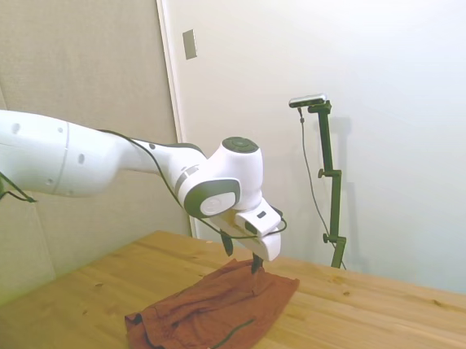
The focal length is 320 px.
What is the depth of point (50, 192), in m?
0.464
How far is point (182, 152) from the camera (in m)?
0.634
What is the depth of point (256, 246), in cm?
68.6
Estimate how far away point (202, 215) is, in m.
0.580
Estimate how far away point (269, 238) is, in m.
0.643
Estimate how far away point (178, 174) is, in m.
0.599
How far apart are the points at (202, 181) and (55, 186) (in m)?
0.234
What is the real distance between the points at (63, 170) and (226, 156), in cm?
27.1
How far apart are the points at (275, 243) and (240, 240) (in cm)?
9.3
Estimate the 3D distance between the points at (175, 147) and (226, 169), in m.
0.134
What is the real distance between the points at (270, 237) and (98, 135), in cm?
38.1
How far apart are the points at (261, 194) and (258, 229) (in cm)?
7.3
